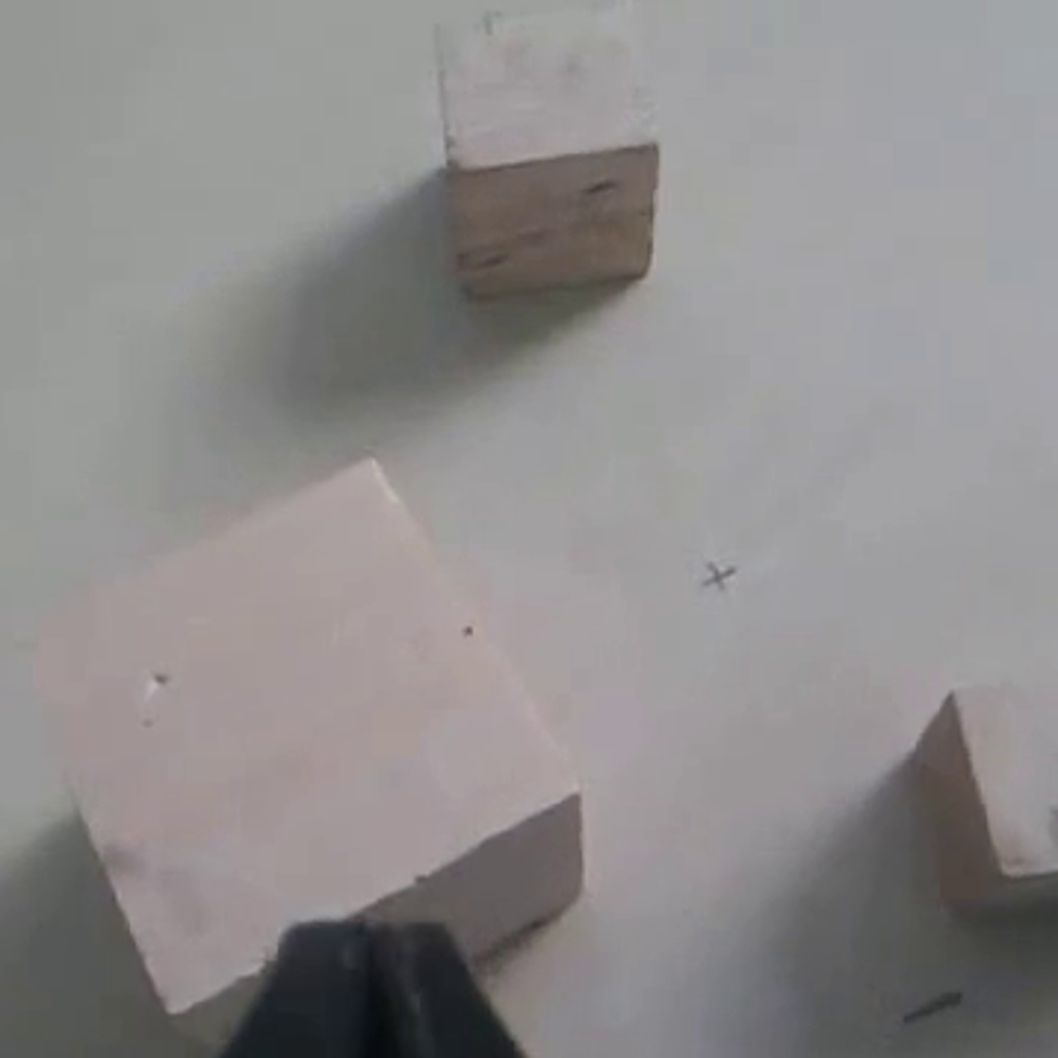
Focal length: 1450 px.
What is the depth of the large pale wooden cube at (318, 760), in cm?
25.8
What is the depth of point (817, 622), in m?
0.343
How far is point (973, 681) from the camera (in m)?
0.332
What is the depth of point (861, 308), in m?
0.377
